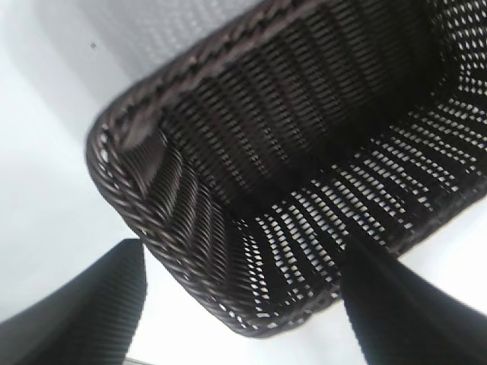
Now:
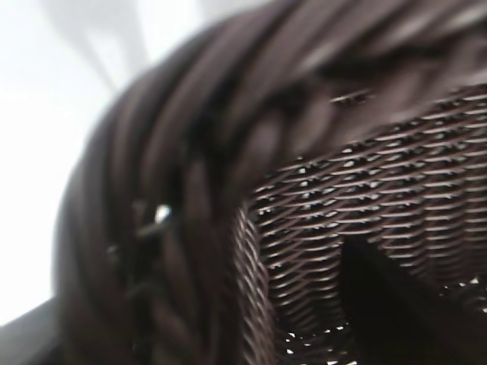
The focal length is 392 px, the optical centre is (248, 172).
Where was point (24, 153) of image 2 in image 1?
[73, 170]
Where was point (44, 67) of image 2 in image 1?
[67, 128]
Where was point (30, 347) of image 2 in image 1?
on the gripper
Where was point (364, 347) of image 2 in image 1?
on the gripper
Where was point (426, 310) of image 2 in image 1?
on the gripper
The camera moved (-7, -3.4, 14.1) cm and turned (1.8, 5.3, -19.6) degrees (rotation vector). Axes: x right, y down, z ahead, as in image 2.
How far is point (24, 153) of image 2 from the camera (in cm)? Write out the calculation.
Match in image 1: (73, 170)
Lens distortion: small
Without the rotation = (73, 170) rotated by (-1.8, -5.3, 19.6) degrees = (38, 115)
Parallax in y = 115 - 153 = -38 px
Pixels from centre = 115 - 172 = -57 px
Depth = (focal length * move down - pixels from centre * move ahead) / parallax = (392 * (-3.4) - (-57) * 14.1) / (-38) = (-1332.8 - (-803.7)) / (-38) = -529.1 / (-38) = 13.9 cm
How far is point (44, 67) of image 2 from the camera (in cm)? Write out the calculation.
Match in image 1: (67, 128)
Lens distortion: small
Without the rotation = (67, 128) rotated by (-1.8, -5.3, 19.6) degrees = (48, 72)
Parallax in y = 72 - 67 = 5 px, too small to triangulate
Depth ≈ 13.2 cm
